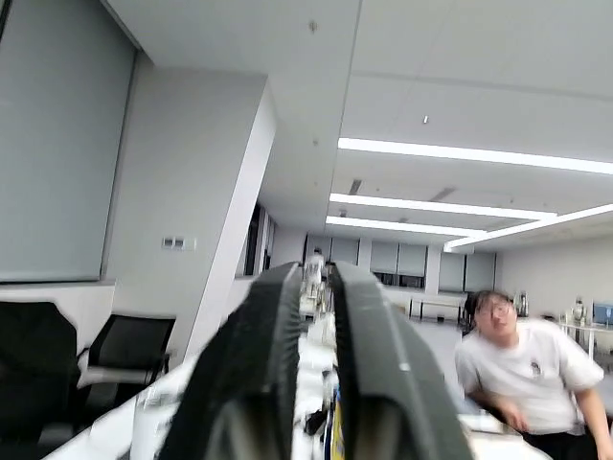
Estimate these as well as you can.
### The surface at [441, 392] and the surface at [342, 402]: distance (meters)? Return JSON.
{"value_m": 0.018}

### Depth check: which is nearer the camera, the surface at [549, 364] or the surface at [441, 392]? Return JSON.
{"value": "surface at [441, 392]"}

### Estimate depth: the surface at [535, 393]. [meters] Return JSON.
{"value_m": 1.174}

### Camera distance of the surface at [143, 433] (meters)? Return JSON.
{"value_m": 0.507}

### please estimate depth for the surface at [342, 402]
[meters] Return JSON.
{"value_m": 0.057}

